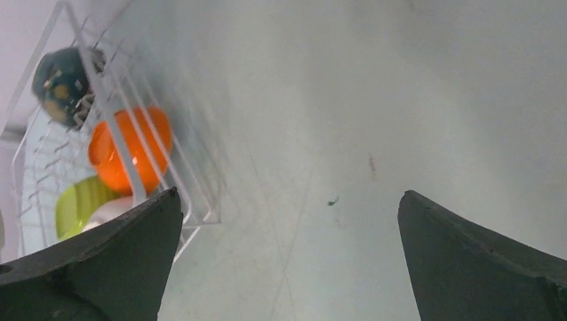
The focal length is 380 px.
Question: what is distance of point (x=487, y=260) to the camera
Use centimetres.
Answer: Approximately 8.2 cm.

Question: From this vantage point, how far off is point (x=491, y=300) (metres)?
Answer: Approximately 0.081 m.

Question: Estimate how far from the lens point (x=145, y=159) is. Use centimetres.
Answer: Approximately 42.6 cm.

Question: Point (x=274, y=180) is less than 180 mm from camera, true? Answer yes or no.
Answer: No.

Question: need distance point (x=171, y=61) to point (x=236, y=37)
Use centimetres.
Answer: Approximately 13.0 cm.

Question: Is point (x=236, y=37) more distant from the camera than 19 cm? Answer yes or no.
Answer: Yes.

